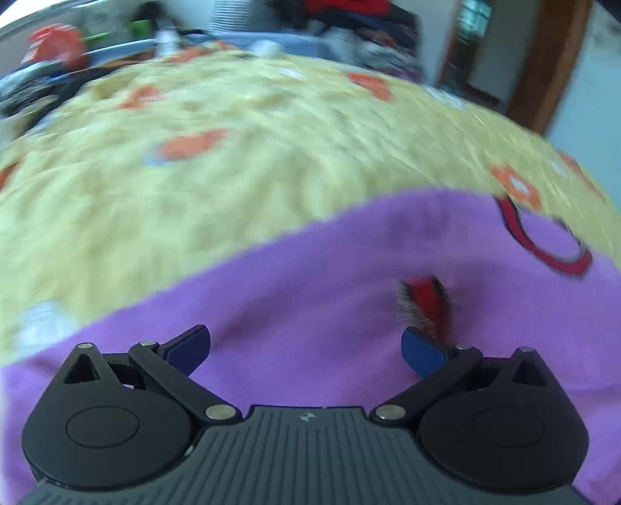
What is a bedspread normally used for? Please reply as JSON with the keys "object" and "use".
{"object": "bedspread", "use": "covering a bed"}
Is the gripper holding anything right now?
No, its jaws are open and empty
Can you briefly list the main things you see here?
Purple shirt, yellow floral bedspread, piled clothes, doorway, gripper
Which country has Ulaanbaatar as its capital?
Mongolia
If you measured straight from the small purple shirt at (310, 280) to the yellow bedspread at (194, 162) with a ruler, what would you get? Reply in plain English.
The estimated distance from the yellow bedspread at (194, 162) to the small purple shirt at (310, 280) is 16.6 centimetres.
